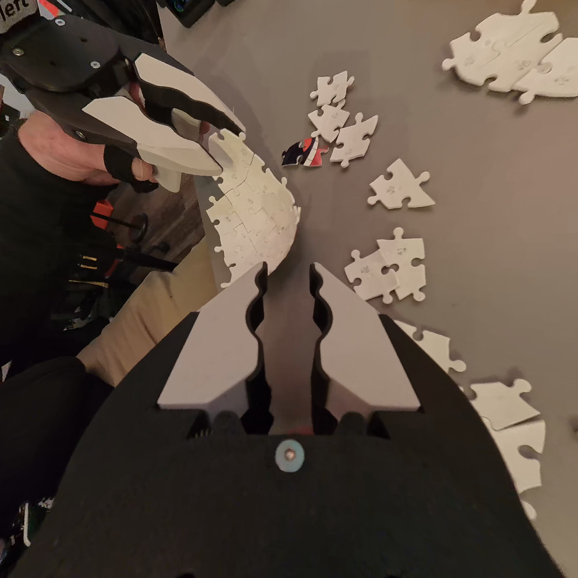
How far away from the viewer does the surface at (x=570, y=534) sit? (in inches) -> 3.8 inches
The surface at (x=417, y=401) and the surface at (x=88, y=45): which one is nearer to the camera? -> the surface at (x=417, y=401)
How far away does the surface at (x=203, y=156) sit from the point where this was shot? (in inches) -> 7.1 inches
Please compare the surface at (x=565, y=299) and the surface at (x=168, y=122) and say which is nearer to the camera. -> the surface at (x=565, y=299)
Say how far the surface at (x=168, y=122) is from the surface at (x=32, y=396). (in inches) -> 11.5 inches
